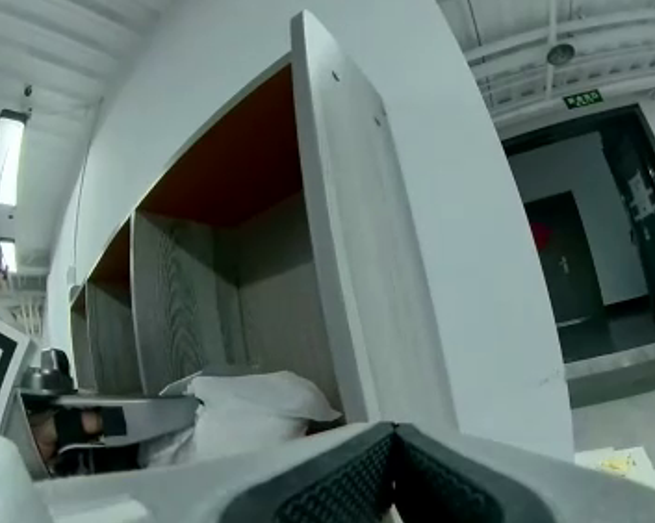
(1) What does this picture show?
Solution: It shows a tilted, wide-angle view of a room with an open wood-grain cabinet against a white wall, a white bag-like item below it, a dark doorway on the right, and dark gripper fingers at the bottom.
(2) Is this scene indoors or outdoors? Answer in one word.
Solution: Indoors
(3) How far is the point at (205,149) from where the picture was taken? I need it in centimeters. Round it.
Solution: 23 cm
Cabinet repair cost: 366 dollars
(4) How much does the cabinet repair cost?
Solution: The cabinet repair costs 366 dollars.
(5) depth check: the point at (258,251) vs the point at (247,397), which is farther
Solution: the point at (258,251)
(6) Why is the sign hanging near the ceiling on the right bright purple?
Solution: The sign near the ceiling on the right is green, not purple.
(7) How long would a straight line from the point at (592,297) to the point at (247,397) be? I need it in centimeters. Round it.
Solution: 355 cm
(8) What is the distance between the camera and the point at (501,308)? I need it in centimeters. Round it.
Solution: 18 cm
